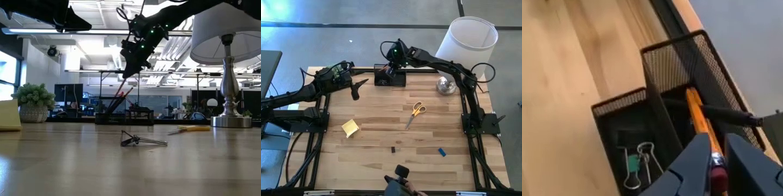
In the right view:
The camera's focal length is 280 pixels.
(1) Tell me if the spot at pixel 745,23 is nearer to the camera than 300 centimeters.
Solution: yes
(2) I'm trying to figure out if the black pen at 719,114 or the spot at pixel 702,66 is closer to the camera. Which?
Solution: black pen at 719,114
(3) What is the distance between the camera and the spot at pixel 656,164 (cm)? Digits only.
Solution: 27.2
